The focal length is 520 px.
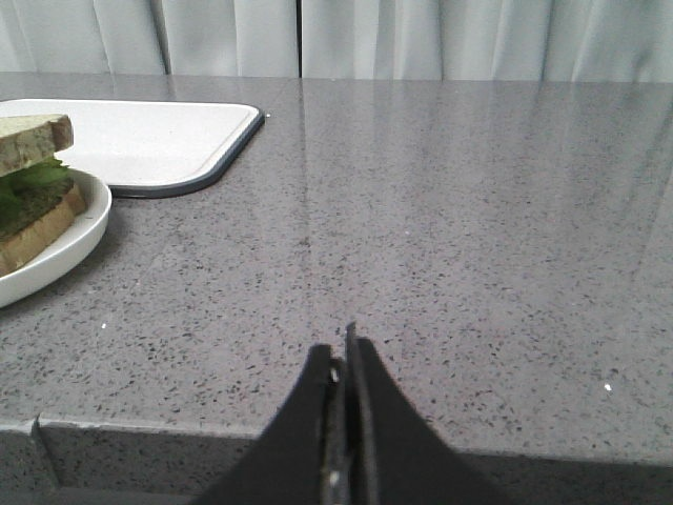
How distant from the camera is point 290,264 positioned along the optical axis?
297mm

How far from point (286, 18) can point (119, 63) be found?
254 millimetres

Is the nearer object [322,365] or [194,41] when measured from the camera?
[322,365]

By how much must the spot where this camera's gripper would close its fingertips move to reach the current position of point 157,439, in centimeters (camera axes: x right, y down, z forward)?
(-7.0, 4.3, 8.1)

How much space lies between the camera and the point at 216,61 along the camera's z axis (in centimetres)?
75.3

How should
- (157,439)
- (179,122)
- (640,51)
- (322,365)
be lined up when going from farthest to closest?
(640,51), (179,122), (157,439), (322,365)

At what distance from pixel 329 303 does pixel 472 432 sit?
0.10 meters

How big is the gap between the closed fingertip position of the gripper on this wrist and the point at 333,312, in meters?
0.14

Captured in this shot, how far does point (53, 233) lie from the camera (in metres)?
0.31

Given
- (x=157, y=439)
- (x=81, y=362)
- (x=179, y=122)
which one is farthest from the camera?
(x=179, y=122)

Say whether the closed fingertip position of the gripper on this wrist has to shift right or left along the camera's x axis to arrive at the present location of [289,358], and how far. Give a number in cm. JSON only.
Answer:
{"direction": "left", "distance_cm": 2.2}

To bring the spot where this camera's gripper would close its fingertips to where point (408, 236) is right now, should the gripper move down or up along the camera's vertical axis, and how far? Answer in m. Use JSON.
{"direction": "up", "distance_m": 0.035}

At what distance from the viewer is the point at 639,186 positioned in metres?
0.40

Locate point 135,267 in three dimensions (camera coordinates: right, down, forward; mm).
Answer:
(-112, 16, 295)

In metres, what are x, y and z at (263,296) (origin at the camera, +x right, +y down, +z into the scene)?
(-0.036, 0.029, 0.270)

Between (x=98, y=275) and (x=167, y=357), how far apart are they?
0.289 feet

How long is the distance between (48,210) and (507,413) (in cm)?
27.5

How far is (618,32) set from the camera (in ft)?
2.26

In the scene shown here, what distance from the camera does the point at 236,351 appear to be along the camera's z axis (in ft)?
0.76

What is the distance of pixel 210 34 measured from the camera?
0.73 meters

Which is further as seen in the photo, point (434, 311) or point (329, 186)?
point (329, 186)

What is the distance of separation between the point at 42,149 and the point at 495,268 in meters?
0.27

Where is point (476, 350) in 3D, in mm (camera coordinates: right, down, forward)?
(64, 50, 233)

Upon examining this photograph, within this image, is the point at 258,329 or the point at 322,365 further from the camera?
the point at 258,329

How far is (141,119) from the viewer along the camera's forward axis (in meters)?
0.53

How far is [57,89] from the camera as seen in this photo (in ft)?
2.20

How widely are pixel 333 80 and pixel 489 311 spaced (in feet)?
1.80
